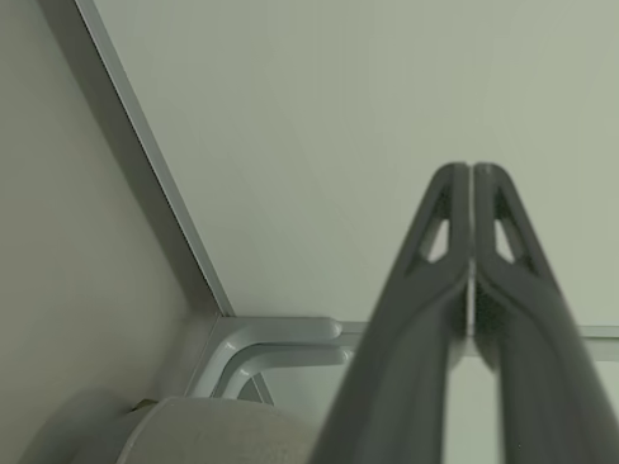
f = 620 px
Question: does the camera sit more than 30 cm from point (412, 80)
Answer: yes

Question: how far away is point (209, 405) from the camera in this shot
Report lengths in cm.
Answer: 79.9

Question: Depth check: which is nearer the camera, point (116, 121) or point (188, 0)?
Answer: point (188, 0)

